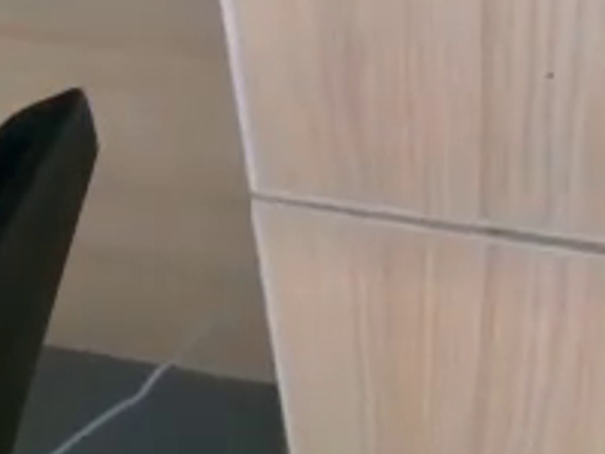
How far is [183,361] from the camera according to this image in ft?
4.231

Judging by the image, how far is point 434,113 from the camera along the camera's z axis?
346mm

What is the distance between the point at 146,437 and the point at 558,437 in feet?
2.809

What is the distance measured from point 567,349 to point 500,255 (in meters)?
0.061

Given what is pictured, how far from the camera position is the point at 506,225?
378 millimetres

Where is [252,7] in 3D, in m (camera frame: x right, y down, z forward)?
(-0.016, -0.073, 0.333)

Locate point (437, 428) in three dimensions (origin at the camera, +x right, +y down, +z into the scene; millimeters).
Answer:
(66, 96, 479)

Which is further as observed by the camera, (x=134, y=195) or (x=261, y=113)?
(x=134, y=195)

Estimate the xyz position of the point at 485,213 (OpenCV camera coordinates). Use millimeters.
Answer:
(71, -5, 376)

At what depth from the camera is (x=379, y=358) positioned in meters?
0.454

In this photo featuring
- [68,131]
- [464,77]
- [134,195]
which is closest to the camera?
[68,131]

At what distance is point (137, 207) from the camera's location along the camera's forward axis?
1117 millimetres

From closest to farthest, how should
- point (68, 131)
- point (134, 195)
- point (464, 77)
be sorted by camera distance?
point (68, 131)
point (464, 77)
point (134, 195)

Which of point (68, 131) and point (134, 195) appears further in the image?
point (134, 195)

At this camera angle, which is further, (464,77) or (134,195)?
(134,195)

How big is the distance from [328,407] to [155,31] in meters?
0.549

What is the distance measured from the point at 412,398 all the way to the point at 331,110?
0.170 m

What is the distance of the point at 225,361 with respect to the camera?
126.3 cm

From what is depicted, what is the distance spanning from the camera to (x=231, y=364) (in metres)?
1.260

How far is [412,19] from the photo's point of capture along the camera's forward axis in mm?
320

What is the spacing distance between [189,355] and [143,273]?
0.142 meters

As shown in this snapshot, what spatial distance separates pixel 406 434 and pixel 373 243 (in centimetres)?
12.8

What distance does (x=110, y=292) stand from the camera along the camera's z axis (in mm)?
1233
